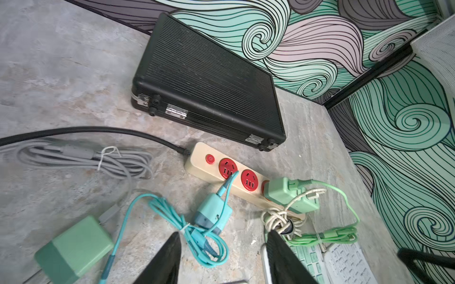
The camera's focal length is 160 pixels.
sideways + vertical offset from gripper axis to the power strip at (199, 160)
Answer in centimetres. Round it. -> 4 left, 5 down
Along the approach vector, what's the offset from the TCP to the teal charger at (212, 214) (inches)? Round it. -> 4
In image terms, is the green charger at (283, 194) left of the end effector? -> Nope.
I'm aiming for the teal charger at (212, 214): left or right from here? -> left
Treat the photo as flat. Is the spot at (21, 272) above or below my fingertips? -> Below.
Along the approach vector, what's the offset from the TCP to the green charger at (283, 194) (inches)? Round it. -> 5
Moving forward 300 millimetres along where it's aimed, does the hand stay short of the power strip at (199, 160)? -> Nope.
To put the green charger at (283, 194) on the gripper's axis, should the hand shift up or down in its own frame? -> down
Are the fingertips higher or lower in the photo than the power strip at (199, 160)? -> Lower.
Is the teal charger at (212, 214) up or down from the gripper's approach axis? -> down
